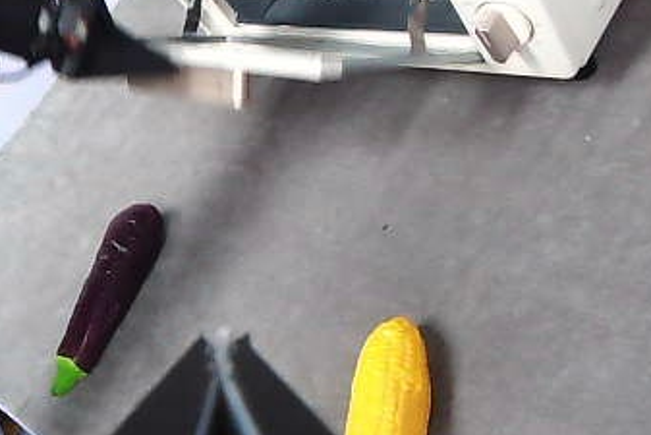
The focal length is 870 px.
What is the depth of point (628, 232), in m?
0.499
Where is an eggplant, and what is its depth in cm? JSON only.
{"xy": [103, 290], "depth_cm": 68.3}
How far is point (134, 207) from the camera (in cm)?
72.4
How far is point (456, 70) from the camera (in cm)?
65.4
